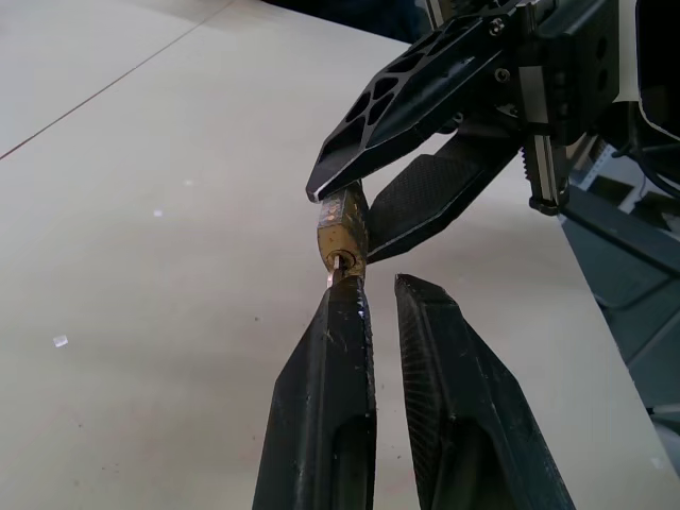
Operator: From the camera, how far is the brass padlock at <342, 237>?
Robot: ~101 millimeters
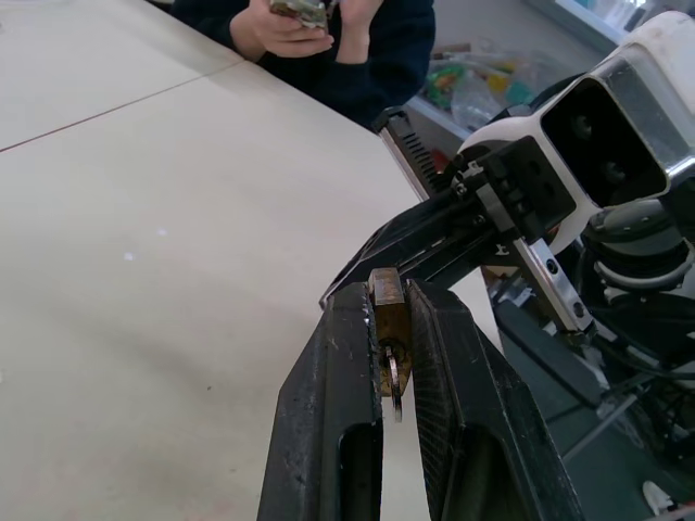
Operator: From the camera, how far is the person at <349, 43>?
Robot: ~637 millimeters
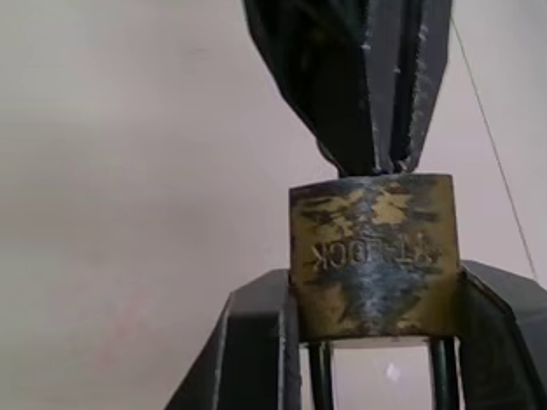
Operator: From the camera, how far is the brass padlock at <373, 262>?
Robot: ~91 millimeters
